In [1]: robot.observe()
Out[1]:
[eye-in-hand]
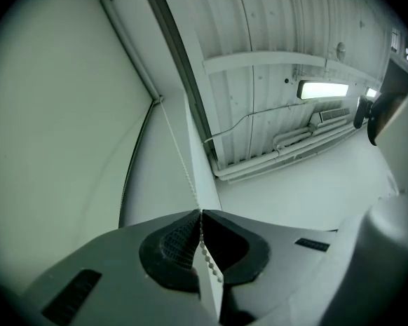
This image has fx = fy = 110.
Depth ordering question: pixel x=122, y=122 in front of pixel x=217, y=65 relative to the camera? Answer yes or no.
yes

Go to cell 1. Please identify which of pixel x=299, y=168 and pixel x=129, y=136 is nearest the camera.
The nearer to the camera, of pixel x=299, y=168 and pixel x=129, y=136, is pixel x=129, y=136.

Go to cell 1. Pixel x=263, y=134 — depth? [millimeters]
The camera is separated from pixel x=263, y=134 by 1486 mm.

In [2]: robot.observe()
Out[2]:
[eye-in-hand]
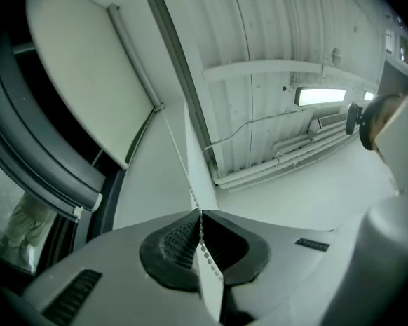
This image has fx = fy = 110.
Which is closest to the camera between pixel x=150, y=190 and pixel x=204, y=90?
Weighing pixel x=150, y=190 against pixel x=204, y=90 for camera distance, the nearer is pixel x=150, y=190.

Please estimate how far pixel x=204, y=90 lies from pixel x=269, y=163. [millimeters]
Pixel x=204, y=90 and pixel x=269, y=163 sit about 1229 mm from each other.

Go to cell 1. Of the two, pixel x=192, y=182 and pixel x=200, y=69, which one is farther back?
Out of pixel x=192, y=182 and pixel x=200, y=69, the one further from the camera is pixel x=200, y=69.

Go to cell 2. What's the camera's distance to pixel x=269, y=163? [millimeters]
The distance from the camera to pixel x=269, y=163 is 1339 mm.

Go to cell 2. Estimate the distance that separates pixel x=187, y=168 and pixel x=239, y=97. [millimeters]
Pixel x=239, y=97 lies at a distance from pixel x=187, y=168 of about 1100 mm.

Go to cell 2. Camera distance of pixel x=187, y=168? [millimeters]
Along the camera's viewing axis, pixel x=187, y=168 is 264 mm out.

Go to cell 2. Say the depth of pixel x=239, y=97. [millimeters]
Pixel x=239, y=97 is at a depth of 989 mm.

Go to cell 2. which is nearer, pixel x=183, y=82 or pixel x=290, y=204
Depth-wise, of pixel x=183, y=82 and pixel x=290, y=204, the nearer is pixel x=183, y=82.

